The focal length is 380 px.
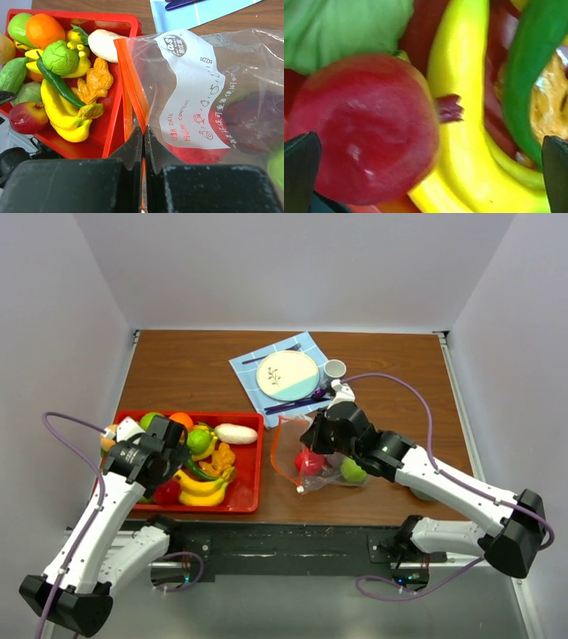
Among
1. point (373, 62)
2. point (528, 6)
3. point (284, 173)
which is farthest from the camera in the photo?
point (528, 6)

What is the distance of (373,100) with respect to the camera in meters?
0.166

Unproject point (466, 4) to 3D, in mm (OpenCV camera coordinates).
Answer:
(22, -56, 206)

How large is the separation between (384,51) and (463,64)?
0.145 ft

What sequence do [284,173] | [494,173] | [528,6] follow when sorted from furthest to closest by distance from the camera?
[494,173], [528,6], [284,173]

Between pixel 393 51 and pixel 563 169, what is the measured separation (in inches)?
5.07

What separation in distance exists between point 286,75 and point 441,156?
0.338 ft

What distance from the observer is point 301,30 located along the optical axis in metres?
0.190

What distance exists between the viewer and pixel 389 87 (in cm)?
16.9

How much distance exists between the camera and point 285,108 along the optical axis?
216 mm

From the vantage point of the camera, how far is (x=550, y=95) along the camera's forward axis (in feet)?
0.882

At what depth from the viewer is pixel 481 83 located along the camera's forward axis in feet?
0.718

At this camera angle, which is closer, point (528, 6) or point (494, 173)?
point (528, 6)

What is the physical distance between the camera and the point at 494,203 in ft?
0.779

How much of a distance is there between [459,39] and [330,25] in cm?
6.7

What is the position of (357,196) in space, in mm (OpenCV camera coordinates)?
(-30, 40, 176)

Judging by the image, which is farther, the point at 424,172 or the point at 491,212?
the point at 491,212

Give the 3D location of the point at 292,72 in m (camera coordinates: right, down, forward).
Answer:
(-0.080, -0.020, 0.234)

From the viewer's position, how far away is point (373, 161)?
0.168 meters

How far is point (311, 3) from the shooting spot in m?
0.182

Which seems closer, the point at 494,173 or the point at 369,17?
the point at 369,17

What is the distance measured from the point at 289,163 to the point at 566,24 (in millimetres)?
150

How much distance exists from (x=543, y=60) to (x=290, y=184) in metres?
0.149
